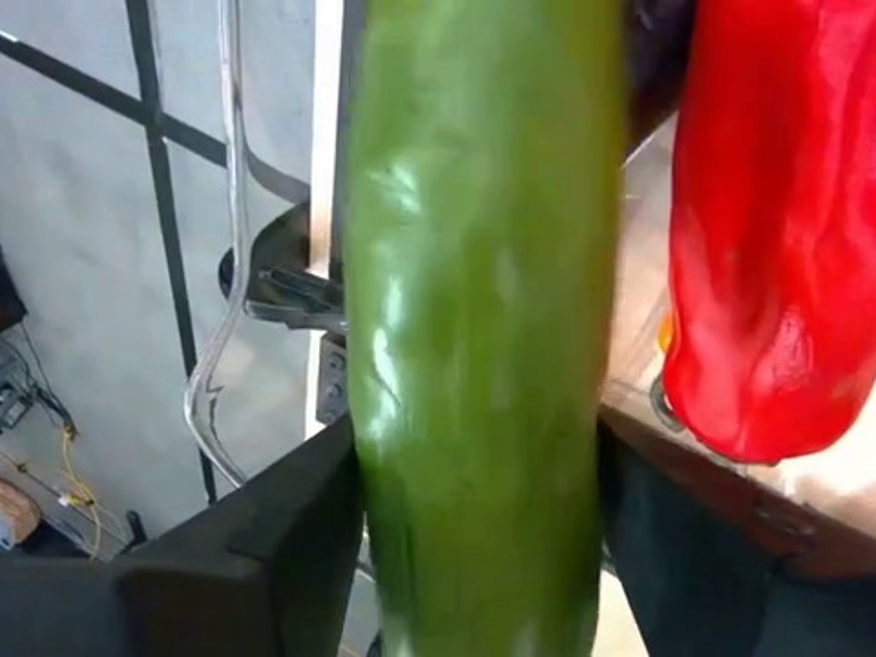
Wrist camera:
After rotating the picture half a turn, is the red pepper near (805, 219) on the right or left of the green cucumber?
A) right B) left
-> B) left
Spin the picture a full turn in its own plane. Which side of the red pepper near (805, 219) is the green cucumber on then, left or right?
A) right B) left
-> B) left
Measuring in pixels up from the bottom edge of the photo, is the green cucumber at a greater height than the red pepper near (805, 219)?
A) no B) yes
-> A) no
Ranking the objects by how close they appear to the image's bottom edge, closest first, does the red pepper near (805, 219) rank above the green cucumber?
A) no B) yes
-> A) no
